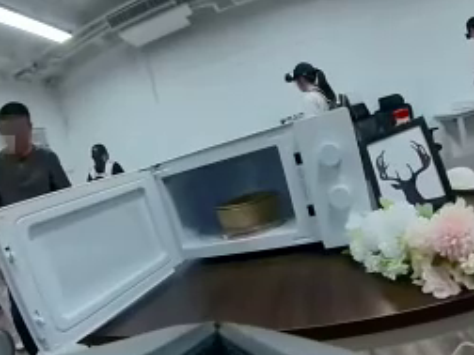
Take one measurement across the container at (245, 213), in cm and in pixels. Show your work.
Actual span ≈ 14.9 cm
Opposite edges: (218, 222), (276, 207)
Apparent span = √((276 − 218)² + (222 − 207)²) = 60 px
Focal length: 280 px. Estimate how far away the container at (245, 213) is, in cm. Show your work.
Distance from the camera = focal length × actual span ÷ apparent span = 280 × 14.9 ÷ 60 = 69.5 cm
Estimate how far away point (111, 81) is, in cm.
434.9
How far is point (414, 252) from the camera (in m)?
0.315
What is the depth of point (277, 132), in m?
0.528
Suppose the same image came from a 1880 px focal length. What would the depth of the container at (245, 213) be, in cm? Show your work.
Distance from the camera = focal length × actual span ÷ apparent span = 1880 × 14.9 ÷ 60 = 466.9 cm
